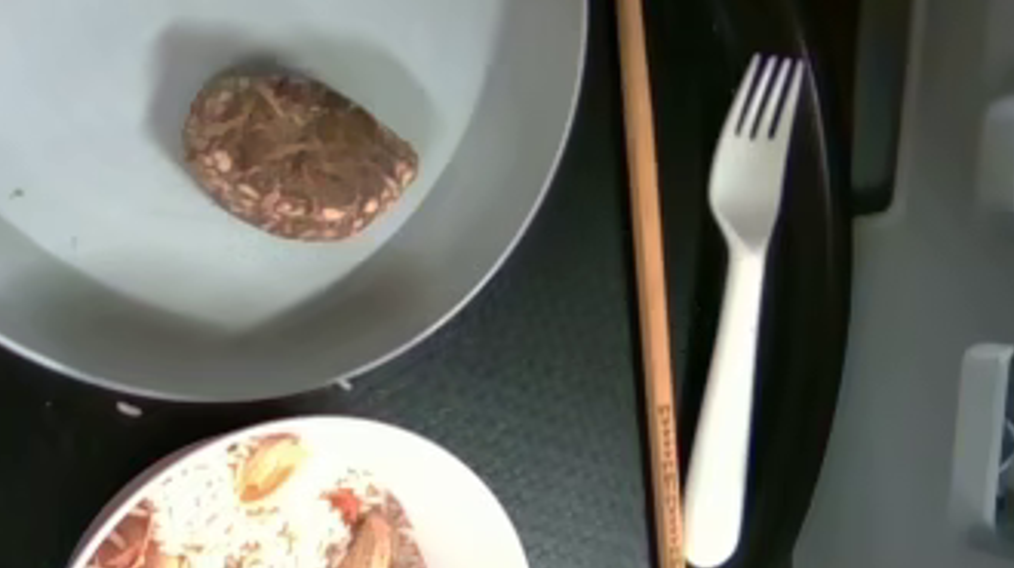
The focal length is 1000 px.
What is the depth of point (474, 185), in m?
0.264
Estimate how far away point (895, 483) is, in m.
0.322
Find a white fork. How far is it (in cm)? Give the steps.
Location: (748, 164)
Opposite edges: (695, 566), (766, 55)
Apparent size = sqrt((766 - 695)**2 + (566 - 55)**2) = 516 px
Physical size ~ 16.2 cm
Distance from the camera = focal length * physical size / apparent size = 1000 * 16.2 / 516 = 31.4 cm
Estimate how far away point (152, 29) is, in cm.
22.7
